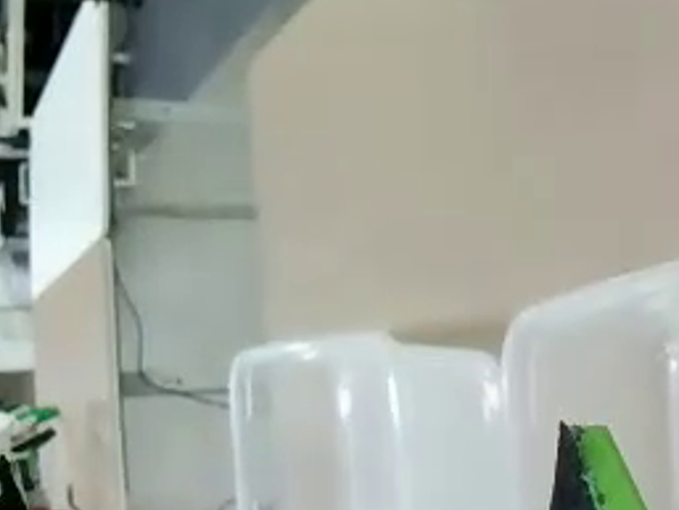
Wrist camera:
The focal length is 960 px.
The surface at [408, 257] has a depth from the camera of 0.786 m.
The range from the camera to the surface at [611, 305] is 0.480 m.
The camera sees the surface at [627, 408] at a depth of 0.539 m.
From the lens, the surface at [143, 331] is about 2.951 m away.
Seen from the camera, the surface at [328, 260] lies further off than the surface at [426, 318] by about 0.165 m.
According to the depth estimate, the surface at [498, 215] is 0.672 m from the camera.
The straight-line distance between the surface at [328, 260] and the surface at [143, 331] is 2.126 m.
